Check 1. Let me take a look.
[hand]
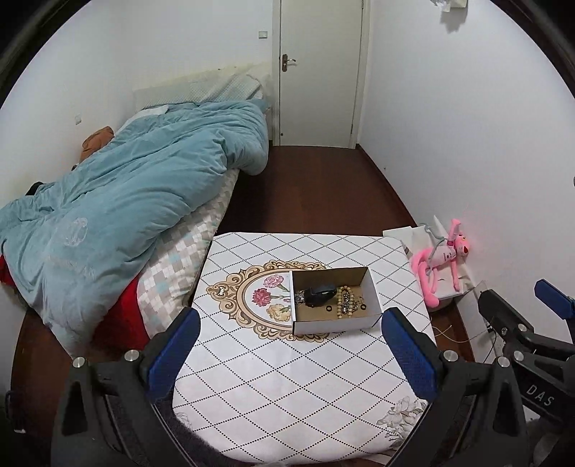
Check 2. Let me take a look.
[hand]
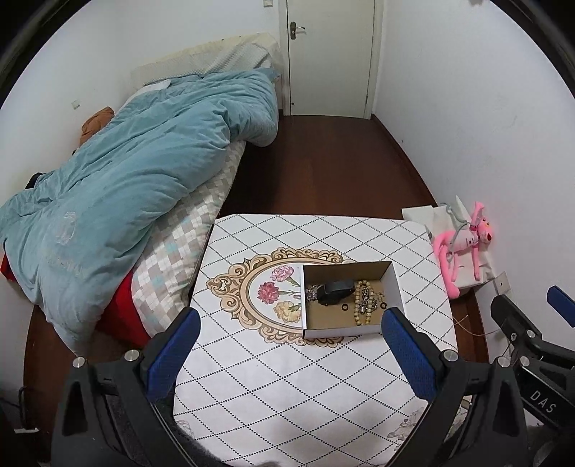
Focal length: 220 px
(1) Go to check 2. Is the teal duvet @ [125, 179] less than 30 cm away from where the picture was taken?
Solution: No
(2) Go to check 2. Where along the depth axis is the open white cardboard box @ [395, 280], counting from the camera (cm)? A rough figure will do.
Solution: 38 cm
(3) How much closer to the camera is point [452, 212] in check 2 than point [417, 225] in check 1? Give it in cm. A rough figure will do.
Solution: 42 cm
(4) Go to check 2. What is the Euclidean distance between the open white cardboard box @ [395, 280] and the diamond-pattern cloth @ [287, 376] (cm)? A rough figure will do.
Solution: 26 cm
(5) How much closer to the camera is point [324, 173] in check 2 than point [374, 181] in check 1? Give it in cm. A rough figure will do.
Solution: 40 cm
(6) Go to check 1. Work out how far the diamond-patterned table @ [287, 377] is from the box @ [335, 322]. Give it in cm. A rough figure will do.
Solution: 14 cm
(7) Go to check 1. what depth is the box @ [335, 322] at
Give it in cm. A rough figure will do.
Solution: 40 cm
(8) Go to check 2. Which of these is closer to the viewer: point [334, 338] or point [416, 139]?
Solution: Point [334, 338]
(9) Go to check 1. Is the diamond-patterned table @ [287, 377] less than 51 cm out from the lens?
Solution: Yes
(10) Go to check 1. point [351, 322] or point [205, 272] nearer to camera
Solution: Point [351, 322]
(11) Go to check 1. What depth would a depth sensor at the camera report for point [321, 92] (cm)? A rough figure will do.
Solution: 185 cm
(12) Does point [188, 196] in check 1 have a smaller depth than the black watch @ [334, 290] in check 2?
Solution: No
